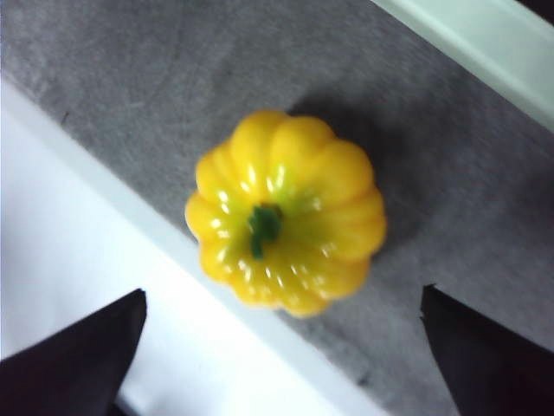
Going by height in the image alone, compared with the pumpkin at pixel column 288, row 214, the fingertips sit lower.
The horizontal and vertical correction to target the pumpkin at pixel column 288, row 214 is 1 millimetre right and 19 millimetres up.
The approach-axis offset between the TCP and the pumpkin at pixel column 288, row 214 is 24 millimetres.
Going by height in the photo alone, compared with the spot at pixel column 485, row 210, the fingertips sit lower.
